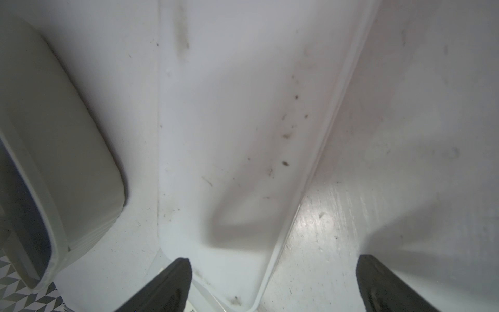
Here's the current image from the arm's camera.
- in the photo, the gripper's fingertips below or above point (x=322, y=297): above
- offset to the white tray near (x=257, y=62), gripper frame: left: 0 inches, up: 4 inches and forward: 1 inch
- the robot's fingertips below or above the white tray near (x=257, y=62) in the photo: below
